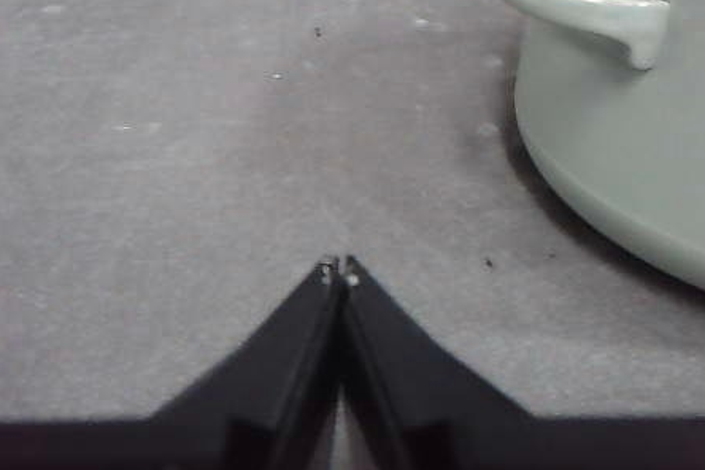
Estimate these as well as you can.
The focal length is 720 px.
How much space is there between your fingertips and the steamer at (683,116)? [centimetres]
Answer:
~16.5 centimeters
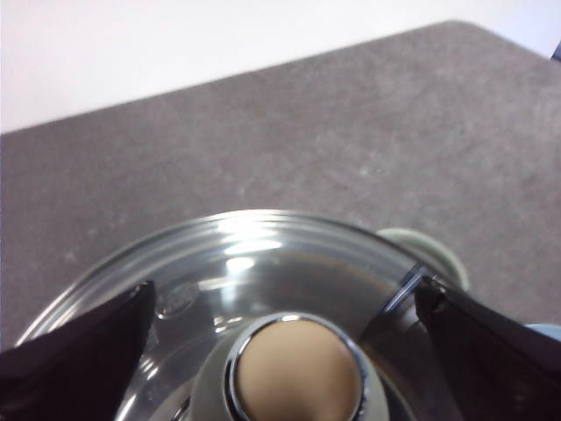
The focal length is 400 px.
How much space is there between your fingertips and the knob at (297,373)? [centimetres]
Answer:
~2.7 centimeters
